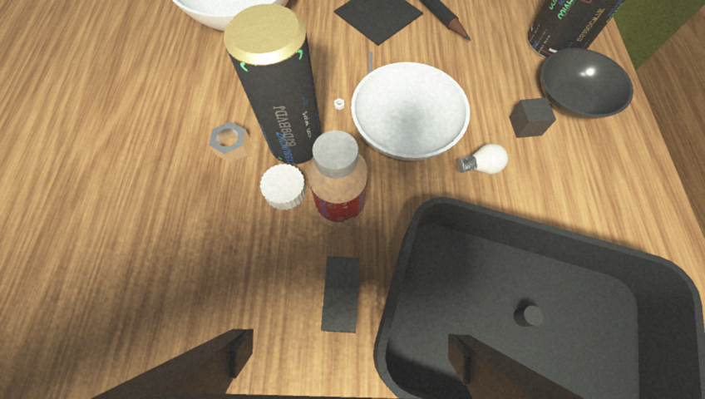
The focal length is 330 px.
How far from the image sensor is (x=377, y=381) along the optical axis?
25.2 centimetres

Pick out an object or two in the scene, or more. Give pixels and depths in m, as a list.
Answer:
- bulb [485, 160]: 0.301 m
- bottle [337, 179]: 0.228 m
- bin [579, 291]: 0.274 m
- bowl [410, 110]: 0.346 m
- block [340, 294]: 0.253 m
- cap [528, 316]: 0.249 m

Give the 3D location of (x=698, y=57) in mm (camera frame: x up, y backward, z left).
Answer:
(233, -550, -570)

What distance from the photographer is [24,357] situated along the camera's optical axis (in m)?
0.259

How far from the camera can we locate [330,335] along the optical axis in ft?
0.868

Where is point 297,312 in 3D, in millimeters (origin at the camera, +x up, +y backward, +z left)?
(-92, -272, 45)

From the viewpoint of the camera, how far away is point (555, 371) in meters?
0.251

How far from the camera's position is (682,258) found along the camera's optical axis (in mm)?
288

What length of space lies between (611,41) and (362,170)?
14.52 inches

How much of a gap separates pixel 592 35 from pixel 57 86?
1.871 ft

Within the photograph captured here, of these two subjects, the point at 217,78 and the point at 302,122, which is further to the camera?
the point at 217,78

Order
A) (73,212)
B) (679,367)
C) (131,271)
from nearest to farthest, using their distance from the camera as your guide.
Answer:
(679,367) → (131,271) → (73,212)

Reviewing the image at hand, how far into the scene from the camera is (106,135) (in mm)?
340

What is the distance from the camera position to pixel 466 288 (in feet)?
0.905

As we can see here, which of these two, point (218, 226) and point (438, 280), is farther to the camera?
point (218, 226)

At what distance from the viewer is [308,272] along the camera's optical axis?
0.933ft

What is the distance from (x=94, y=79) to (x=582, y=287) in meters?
0.526

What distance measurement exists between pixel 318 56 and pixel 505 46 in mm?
215
